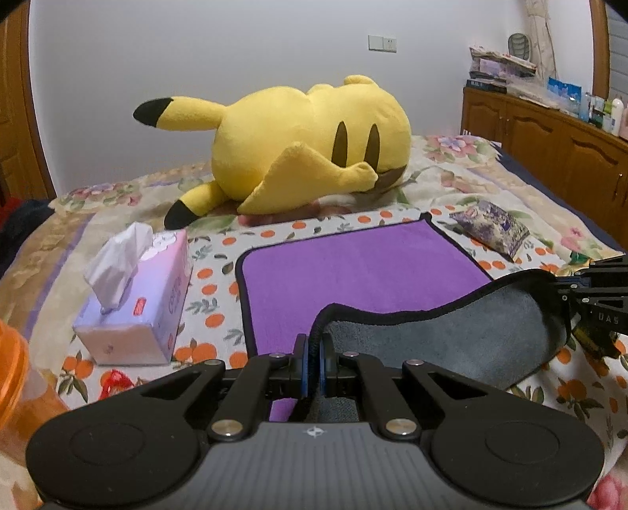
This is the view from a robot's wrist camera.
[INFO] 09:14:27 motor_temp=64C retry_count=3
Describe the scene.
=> A bedroom is seen from above a black gripper, with a large yellow plush toy lying on a floral bed. A purple and grey cloth with black edging lies partly folded on a sheet printed with oranges, near a tissue pack. Wooden cabinets with items on top stand against the wall at the right.
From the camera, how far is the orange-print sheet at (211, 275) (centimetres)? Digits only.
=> 34.6
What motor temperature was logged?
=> 64C
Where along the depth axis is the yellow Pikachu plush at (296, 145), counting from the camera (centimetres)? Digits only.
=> 39.2
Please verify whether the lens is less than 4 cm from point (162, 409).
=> No.
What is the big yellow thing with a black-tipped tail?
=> Plush
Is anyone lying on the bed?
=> No, there is no person on the bed.
